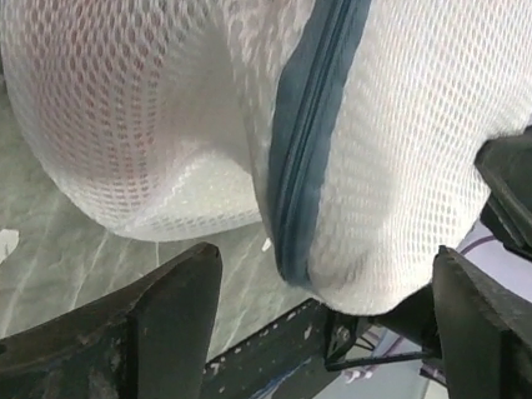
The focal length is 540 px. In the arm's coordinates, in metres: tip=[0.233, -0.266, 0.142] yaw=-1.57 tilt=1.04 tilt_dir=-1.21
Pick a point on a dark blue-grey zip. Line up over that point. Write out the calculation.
Dark blue-grey zip: pixel (320, 59)
Going straight down, the gripper lands at: (48, 134)
Offset right in the picture ≈ -0.001 m
Offset up in the picture ≈ 0.056 m
Picture right, in the arm's axes = (cos(yaw), sin(yaw)) = (cos(-1.57), sin(-1.57)) = (0.001, -1.000)
Picture up, in the arm's axes = (-sin(yaw), cos(yaw)) = (1.000, 0.001)
Move = offset right × picture right + offset up × picture up = -0.001 × (0.001, -1.000) + 0.056 × (1.000, 0.001) = (0.056, 0.001) m
Target = tip + move = (0.233, -0.266) + (0.056, 0.001) = (0.289, -0.265) m
Distance to move = √(0.056² + 0.001²) = 0.056 m
Already lined up (within 0.02 m)? 0.056 ≥ 0.02, so no
